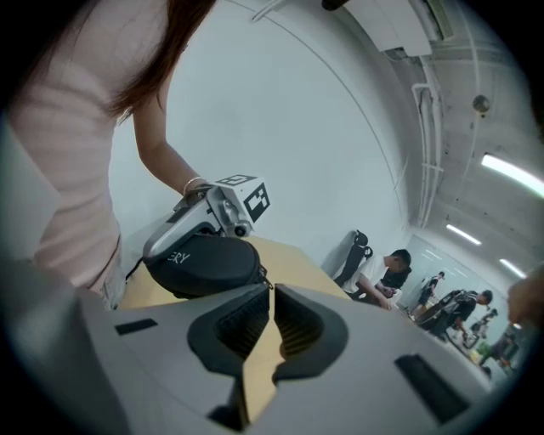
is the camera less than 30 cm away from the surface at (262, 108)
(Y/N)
N
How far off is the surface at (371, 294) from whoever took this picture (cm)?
The depth is 102.1 cm.
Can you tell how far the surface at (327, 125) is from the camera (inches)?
Roughly 30.0 in.
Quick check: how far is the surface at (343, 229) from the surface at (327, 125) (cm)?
It's about 104.9 cm.
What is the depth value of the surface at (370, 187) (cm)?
Depth: 123.8 cm.
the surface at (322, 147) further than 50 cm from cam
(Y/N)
Y
